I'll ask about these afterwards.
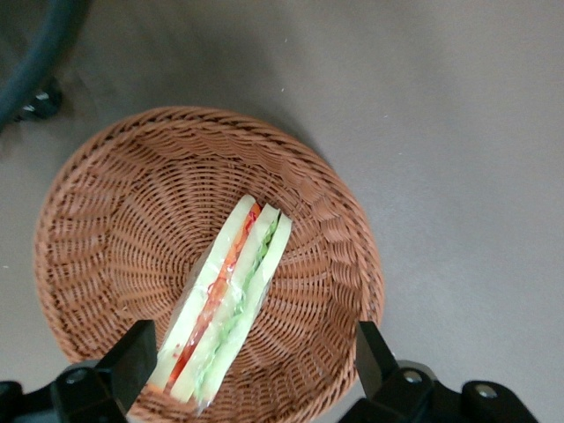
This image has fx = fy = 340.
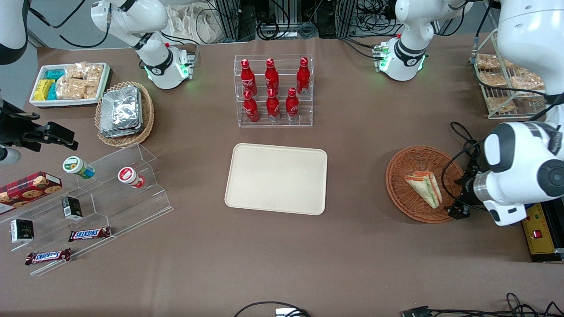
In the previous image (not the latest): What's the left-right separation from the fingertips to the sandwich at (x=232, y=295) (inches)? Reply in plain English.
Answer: Best guess: 0.9in left.
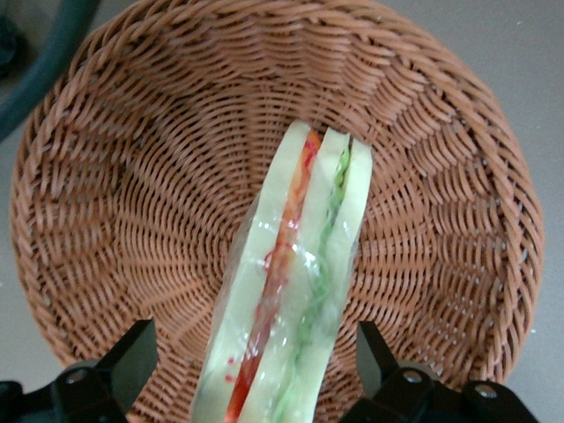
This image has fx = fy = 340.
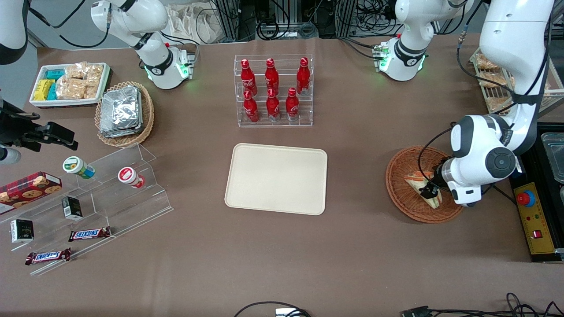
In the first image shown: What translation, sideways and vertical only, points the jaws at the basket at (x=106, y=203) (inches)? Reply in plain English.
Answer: It needs 5.9in left and 1.5in up.
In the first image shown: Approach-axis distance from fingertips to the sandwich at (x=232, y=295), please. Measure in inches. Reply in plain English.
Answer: About 2.9in.
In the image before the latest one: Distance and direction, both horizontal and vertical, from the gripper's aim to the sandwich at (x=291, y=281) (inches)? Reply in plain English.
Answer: Just 0.6in right and 1.1in up.
